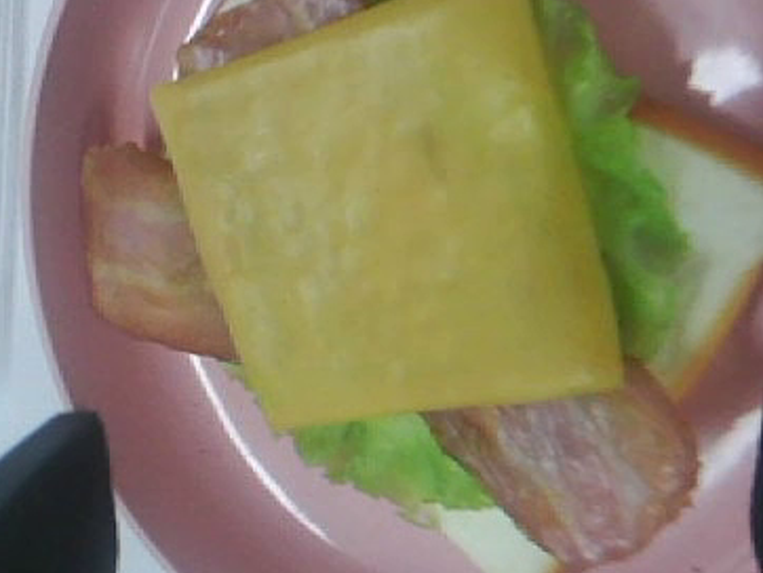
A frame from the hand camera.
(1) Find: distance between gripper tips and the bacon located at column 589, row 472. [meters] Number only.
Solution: 0.085
